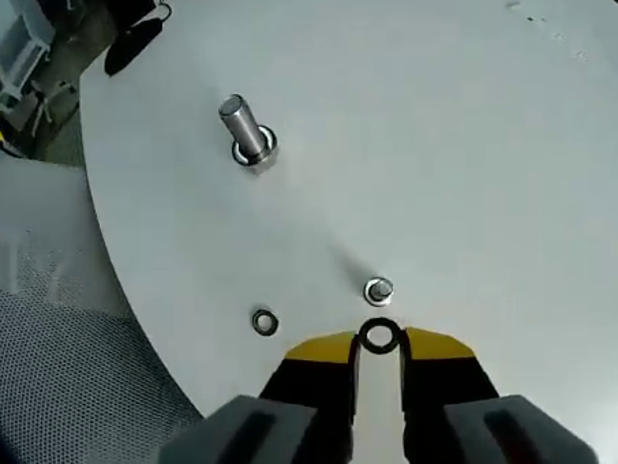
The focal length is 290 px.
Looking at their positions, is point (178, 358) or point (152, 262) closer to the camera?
point (178, 358)

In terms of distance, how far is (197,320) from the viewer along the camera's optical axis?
20.7 centimetres

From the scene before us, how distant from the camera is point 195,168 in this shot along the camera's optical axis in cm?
23.9

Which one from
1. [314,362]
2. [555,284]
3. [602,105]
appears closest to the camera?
[314,362]

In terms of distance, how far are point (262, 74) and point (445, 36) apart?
20.6 cm

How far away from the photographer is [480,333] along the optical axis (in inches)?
6.72

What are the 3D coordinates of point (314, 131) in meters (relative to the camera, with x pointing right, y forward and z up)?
(0.003, 0.228, 0.082)

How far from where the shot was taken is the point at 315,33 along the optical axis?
26.1 centimetres

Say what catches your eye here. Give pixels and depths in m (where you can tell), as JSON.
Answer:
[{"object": "washer", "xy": [379, 337]}, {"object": "larger threaded bolt", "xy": [239, 126], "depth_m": 0.176}, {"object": "stud", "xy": [379, 290], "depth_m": 0.190}]

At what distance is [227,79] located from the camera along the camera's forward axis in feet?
0.856

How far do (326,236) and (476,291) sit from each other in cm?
11.7

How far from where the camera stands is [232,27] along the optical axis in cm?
28.8

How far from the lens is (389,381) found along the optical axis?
0.175 meters

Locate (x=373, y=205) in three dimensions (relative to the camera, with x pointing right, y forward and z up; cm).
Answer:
(4.7, 20.6, 1.9)

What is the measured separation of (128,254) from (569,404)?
41.4 centimetres

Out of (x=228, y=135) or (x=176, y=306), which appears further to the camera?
(x=228, y=135)

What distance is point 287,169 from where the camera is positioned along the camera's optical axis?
22.3 centimetres

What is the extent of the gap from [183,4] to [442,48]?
1.374ft
